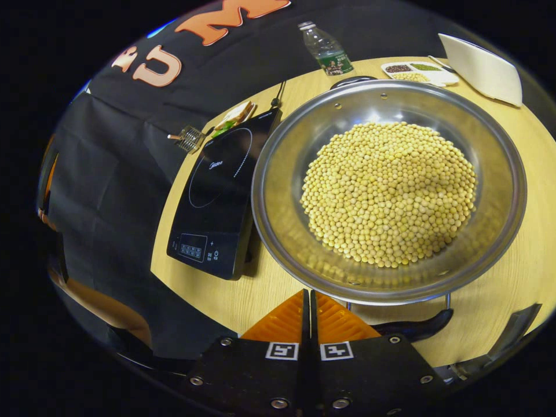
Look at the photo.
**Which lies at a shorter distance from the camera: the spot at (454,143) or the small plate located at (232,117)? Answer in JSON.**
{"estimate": "spot at (454,143)"}

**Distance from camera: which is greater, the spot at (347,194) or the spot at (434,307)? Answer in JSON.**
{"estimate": "spot at (347,194)"}

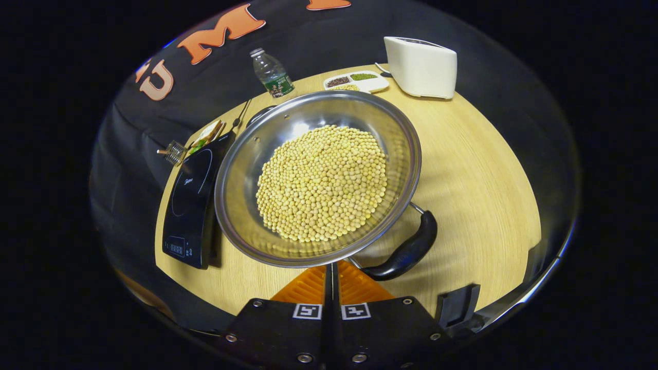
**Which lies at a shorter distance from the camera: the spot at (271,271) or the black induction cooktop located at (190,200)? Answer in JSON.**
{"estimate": "spot at (271,271)"}

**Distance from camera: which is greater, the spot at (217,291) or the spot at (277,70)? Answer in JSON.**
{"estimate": "spot at (277,70)"}

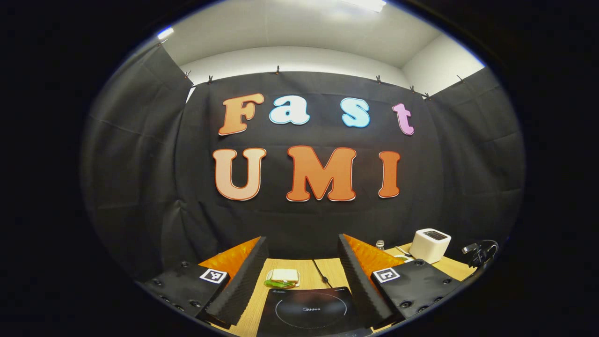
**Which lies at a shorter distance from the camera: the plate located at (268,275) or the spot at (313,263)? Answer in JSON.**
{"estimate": "plate located at (268,275)"}

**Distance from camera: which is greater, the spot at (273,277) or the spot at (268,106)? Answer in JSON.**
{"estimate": "spot at (268,106)"}

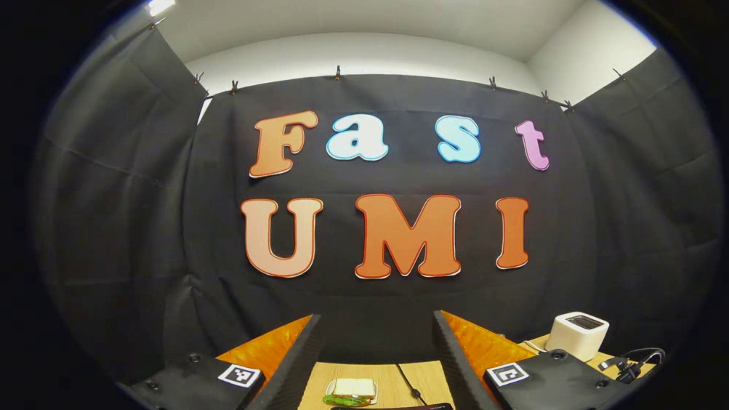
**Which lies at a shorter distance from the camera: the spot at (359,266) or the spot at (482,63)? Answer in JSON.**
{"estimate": "spot at (359,266)"}

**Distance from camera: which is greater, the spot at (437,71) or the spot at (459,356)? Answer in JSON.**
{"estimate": "spot at (437,71)"}

